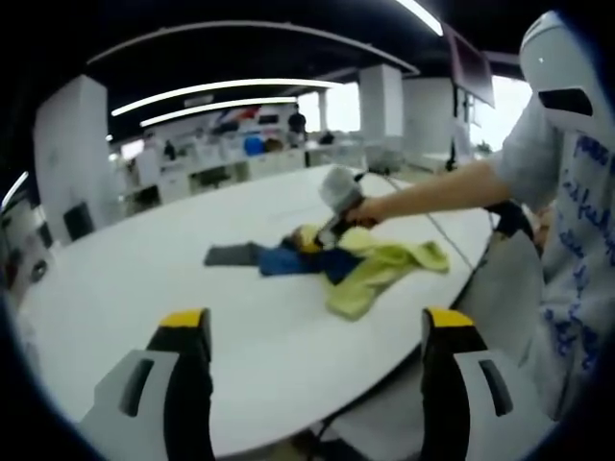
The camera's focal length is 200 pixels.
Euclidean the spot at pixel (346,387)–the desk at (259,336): 159 millimetres
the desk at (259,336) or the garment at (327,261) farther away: the garment
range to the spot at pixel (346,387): 206 millimetres
